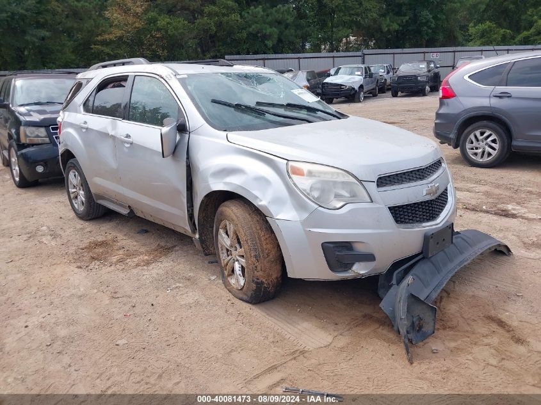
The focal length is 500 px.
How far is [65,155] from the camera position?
6.42 meters

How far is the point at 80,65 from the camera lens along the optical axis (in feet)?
115

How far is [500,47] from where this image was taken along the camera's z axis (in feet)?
115

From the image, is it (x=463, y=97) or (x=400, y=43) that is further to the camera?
(x=400, y=43)

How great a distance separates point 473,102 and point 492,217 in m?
2.92

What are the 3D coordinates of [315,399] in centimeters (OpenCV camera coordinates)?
(26, 113, 288)

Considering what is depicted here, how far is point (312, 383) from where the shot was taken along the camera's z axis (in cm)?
301

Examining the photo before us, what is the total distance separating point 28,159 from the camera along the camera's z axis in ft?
25.9

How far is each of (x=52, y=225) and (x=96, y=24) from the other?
106 feet

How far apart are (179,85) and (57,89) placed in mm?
5749

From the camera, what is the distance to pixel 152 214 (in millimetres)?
4887

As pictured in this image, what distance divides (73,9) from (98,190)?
3243 cm

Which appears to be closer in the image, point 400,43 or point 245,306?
point 245,306

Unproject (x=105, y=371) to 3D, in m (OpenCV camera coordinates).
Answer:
(-1.06, 1.09, 3.24)

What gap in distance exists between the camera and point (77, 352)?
3467 millimetres

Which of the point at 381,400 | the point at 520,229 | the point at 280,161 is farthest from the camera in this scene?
the point at 520,229

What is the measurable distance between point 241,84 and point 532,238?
3295 millimetres

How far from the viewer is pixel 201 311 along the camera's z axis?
3.96 m

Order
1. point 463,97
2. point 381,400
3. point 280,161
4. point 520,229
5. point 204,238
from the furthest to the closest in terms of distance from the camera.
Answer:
1. point 463,97
2. point 520,229
3. point 204,238
4. point 280,161
5. point 381,400

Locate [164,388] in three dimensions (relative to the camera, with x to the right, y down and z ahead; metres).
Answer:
(-0.64, 1.13, 3.05)

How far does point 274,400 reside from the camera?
2895mm

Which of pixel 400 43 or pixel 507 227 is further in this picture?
pixel 400 43

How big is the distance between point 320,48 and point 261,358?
144ft
